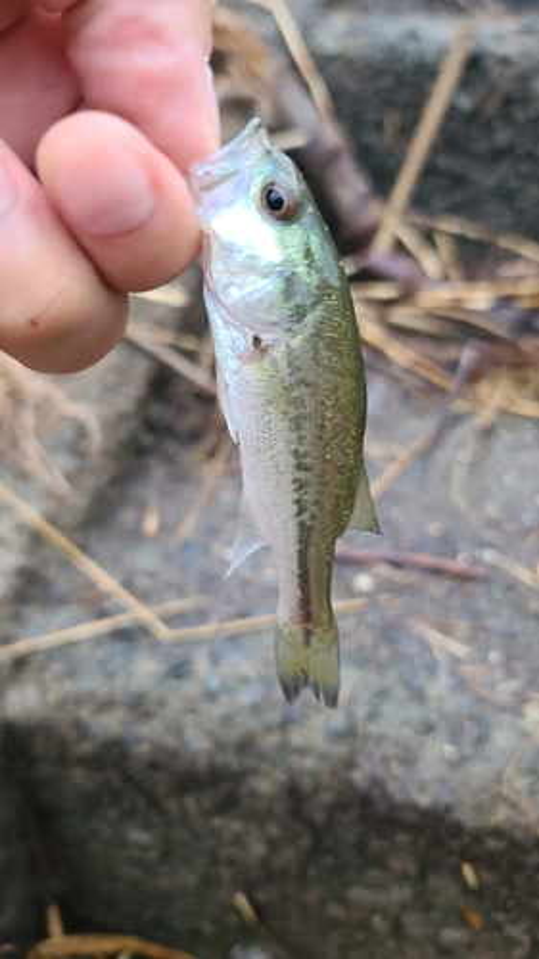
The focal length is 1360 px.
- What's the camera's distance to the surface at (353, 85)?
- Approx. 364 mm.
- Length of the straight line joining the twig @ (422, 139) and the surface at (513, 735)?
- Approx. 189 mm.
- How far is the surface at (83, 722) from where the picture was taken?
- Approx. 234 mm.
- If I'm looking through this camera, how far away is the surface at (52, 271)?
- Approx. 156 mm.
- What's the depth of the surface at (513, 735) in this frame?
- Approx. 226 mm.
